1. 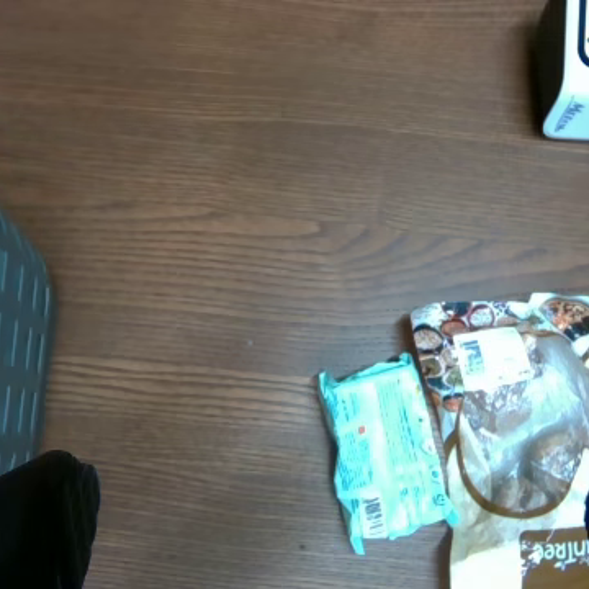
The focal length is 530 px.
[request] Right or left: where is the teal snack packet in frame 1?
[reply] right
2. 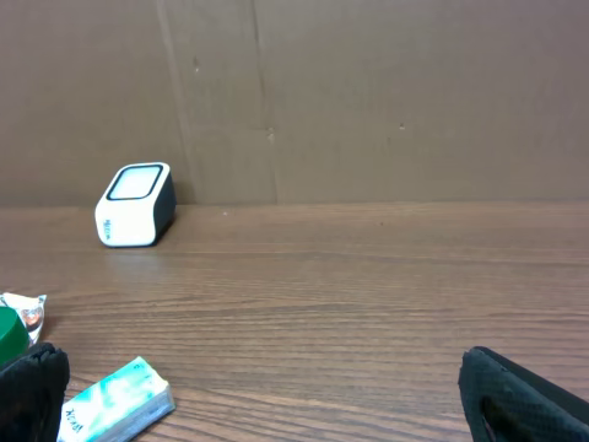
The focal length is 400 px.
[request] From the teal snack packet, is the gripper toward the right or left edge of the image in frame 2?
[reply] right
